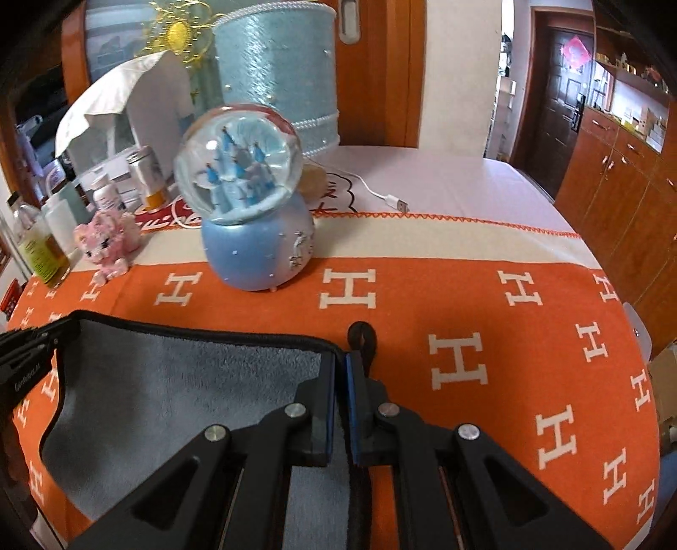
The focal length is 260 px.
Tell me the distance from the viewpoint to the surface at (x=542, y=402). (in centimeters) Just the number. 14.3
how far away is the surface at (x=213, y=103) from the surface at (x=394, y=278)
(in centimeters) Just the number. 55.2
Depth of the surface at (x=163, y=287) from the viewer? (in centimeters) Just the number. 23.2
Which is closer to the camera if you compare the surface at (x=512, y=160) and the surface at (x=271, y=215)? surface at (x=271, y=215)
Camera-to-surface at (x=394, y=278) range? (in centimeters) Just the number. 22.9
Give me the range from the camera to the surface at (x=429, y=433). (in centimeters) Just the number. 6.4
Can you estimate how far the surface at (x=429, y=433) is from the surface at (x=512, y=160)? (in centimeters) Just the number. 326.5
